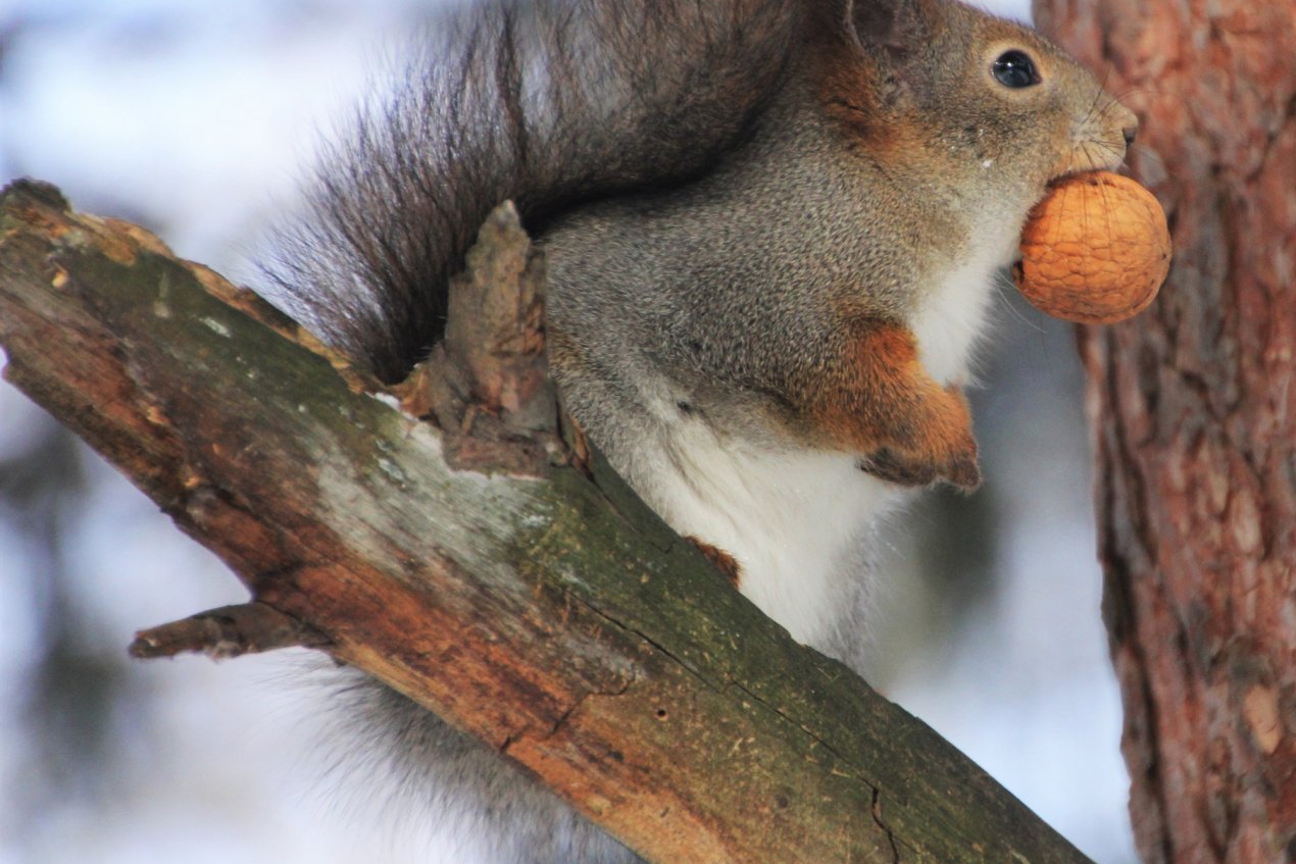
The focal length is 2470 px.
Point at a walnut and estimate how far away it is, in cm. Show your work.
Pixel: (1093, 249)
Endpoints: (1035, 304), (1152, 194)
Size in the image = sqrt((1152 - 1035)^2 + (304 - 194)^2) = 161 px
True size: about 3.5 cm
Distance = focal length * true size / size in the image = 2470 * 3.5 / 161 = 53.7 cm
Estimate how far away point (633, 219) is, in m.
0.541
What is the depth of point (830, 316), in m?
0.543
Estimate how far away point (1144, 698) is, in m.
0.562
